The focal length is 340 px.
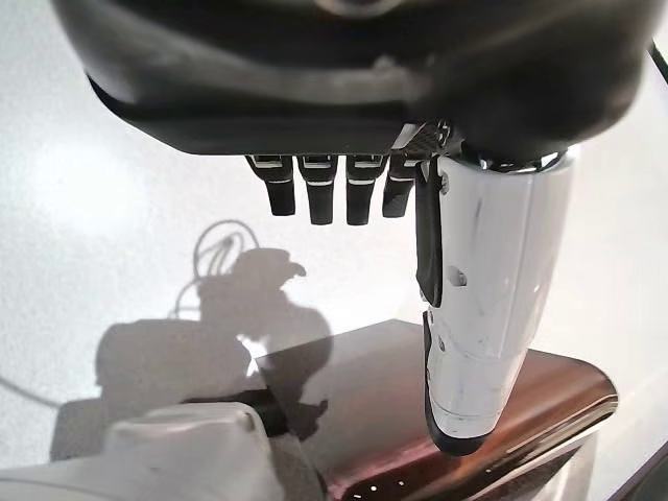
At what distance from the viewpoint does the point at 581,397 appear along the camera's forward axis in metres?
0.276

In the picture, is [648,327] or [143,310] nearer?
[143,310]

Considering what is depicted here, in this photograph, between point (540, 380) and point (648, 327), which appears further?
point (648, 327)

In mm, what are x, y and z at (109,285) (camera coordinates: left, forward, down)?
(337, 489, 58)

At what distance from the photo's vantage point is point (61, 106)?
52.1cm

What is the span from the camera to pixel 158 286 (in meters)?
0.509

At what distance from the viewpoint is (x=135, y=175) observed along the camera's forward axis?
534 mm

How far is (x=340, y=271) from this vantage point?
0.610 metres

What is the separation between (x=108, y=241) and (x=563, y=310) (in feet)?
2.941

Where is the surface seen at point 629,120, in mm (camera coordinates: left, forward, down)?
(-846, 991, -367)

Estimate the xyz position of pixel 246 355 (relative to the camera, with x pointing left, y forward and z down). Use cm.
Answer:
(14.9, 52.6, 17.1)

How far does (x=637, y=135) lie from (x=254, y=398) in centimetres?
124.0

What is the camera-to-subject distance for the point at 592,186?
2.876ft

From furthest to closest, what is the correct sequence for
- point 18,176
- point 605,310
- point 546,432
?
point 605,310, point 18,176, point 546,432

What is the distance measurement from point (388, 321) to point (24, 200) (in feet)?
1.915

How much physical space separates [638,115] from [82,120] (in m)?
1.395

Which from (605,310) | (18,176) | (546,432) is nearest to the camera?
(546,432)

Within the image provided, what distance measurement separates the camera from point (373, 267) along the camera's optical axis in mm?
632

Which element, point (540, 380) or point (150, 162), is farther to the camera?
point (150, 162)

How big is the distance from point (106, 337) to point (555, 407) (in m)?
0.538

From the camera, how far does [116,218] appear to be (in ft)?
1.678

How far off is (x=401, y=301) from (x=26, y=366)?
560 mm

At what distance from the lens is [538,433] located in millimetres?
249
